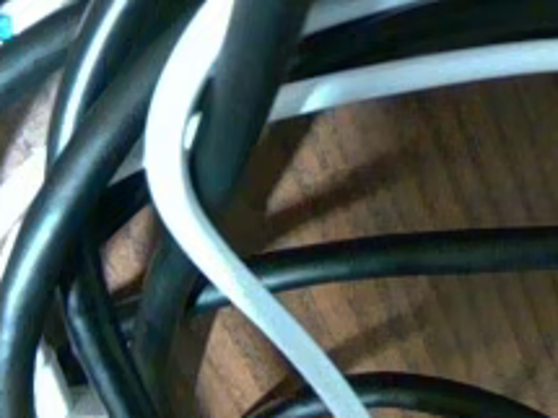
(1) The surface at [307, 86] — depth, in inches?
Solution: 3.2
(2) Find the distance between the surface at [68, 297] and the surface at [377, 297]. Answer in inches.
Solution: 1.5
(3) The surface at [393, 286] from the surface at [307, 86], distance, in inches?
Solution: 1.5
(4) Estimate, in the real 3D scene, the distance from the surface at [388, 196] to the surface at [289, 92]. Answer in inches.
Solution: 1.0
(5) What's the camera's distance to the surface at [388, 196], in inches?
Solution: 4.0
